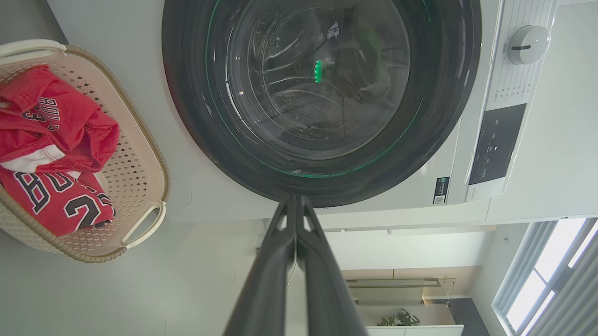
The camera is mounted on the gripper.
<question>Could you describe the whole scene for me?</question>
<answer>The view is turned on its side and shows a white front-loading washing machine with a dark round door, next to a beige laundry basket holding red clothes. A dark two-pronged gripper reaches in from the edge of the frame. Beyond the machine is a bright room with pale floors, a plant and a window.</answer>
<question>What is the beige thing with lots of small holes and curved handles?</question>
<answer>It is a laundry basket.</answer>
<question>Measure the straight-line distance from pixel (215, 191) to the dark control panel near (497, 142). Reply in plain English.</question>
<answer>Close to 50.1 cm.</answer>
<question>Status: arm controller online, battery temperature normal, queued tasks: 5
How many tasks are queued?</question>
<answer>There are 5 queued tasks.</answer>
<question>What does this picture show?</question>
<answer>It shows a gripper in front of a white front-loading washing machine, with a basket of red clothing beside it.</answer>
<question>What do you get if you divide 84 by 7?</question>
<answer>84 divided by 7 is 12.</answer>
